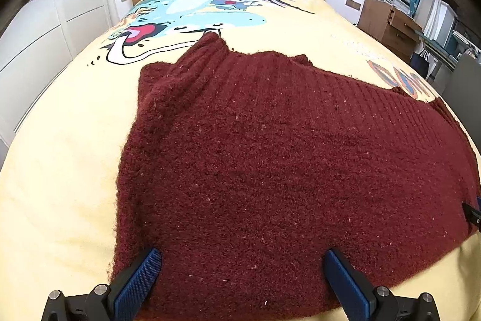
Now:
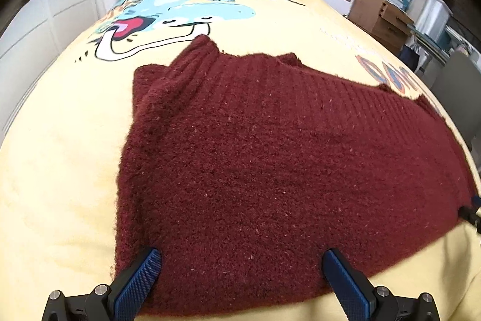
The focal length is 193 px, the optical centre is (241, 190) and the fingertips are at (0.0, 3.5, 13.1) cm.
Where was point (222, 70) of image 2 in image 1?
[231, 67]
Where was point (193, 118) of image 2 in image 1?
[199, 117]
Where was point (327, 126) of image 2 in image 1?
[342, 127]
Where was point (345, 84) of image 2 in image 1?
[359, 84]
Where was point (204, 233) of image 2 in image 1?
[205, 239]
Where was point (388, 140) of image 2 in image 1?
[405, 143]
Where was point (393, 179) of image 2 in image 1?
[411, 185]
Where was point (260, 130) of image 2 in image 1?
[270, 130]
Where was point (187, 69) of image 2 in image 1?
[194, 66]
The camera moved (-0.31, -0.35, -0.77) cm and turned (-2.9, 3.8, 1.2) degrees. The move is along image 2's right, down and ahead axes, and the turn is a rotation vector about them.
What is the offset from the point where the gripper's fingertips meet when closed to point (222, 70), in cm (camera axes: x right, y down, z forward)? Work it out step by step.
In image 1: (231, 67)
Lens distortion: too large to triangulate
Estimated depth ≈ 16.0 cm
Right of the camera ≈ -1.9 cm
Down from the camera ≈ -11.6 cm
Offset = (right, down, depth) - fingertips = (-1.9, -11.6, 16.0) - (0.0, 3.5, 13.1) = (-1.9, -15.1, 2.9) cm
Between the fingers? no
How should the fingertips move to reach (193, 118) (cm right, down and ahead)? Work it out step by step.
In image 1: (199, 117)
Lens distortion: too large to triangulate
Estimated depth ≈ 13.7 cm
Right of the camera ≈ -3.7 cm
Down from the camera ≈ -5.5 cm
Offset = (right, down, depth) - fingertips = (-3.7, -5.5, 13.7) - (0.0, 3.5, 13.1) = (-3.7, -9.0, 0.6) cm
Between the fingers? no
